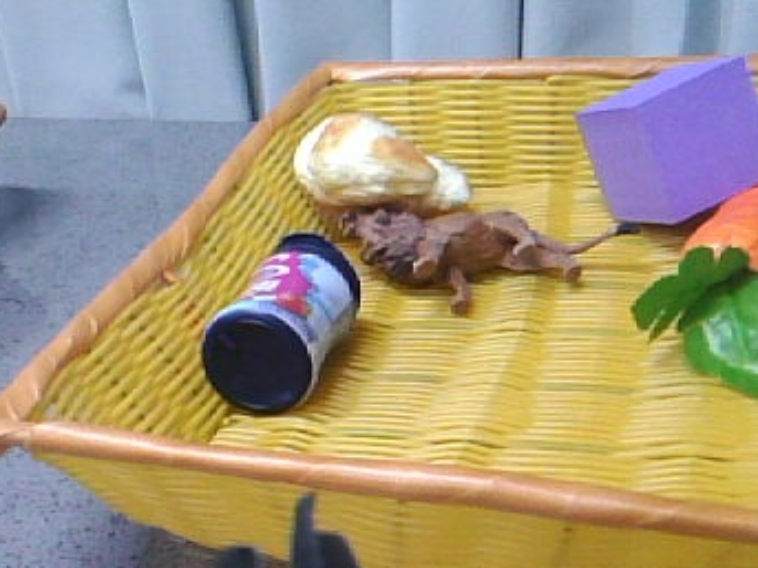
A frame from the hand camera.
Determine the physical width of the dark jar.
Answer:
About 4.4 cm.
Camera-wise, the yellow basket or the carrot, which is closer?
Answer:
The yellow basket, it seems.
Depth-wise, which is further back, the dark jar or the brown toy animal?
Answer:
The brown toy animal is further away.
